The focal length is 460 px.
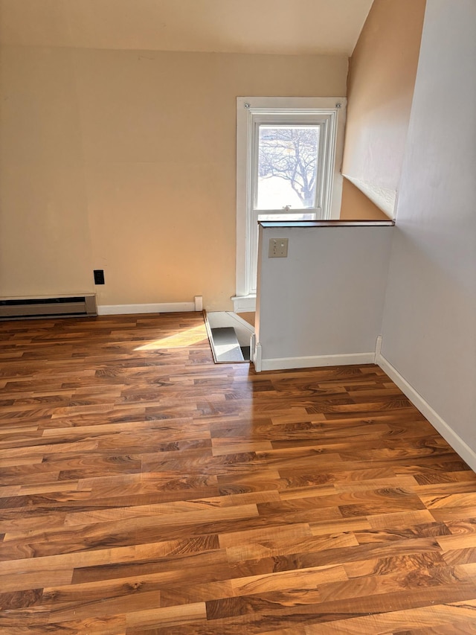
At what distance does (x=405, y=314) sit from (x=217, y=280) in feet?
5.73

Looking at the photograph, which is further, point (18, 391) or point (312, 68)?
point (312, 68)

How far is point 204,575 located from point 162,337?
6.85 ft

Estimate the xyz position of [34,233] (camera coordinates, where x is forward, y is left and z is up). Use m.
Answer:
(3.66, 1.61, 0.67)

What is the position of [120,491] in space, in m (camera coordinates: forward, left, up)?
(1.99, 0.51, -0.75)

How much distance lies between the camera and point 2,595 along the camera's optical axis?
1546 mm

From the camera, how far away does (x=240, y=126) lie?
359 centimetres

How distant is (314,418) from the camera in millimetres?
2516

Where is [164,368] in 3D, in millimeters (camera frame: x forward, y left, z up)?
(3021, 479, -336)

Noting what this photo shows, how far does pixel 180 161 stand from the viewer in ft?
11.9

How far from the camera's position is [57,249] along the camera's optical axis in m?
3.73

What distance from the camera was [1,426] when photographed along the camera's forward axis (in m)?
2.42

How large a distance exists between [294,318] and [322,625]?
69.5 inches

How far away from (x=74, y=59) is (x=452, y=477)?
11.7ft

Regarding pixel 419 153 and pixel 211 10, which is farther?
pixel 211 10

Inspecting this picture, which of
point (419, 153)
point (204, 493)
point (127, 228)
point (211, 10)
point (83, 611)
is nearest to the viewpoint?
point (83, 611)

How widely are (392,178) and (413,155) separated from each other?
0.93ft

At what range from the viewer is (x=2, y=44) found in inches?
127

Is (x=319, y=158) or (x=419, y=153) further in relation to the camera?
(x=319, y=158)

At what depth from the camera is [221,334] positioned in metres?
4.07

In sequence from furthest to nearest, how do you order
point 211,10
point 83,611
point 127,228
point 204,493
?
1. point 127,228
2. point 211,10
3. point 204,493
4. point 83,611

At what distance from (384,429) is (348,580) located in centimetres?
95

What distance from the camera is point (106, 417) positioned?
8.21 ft
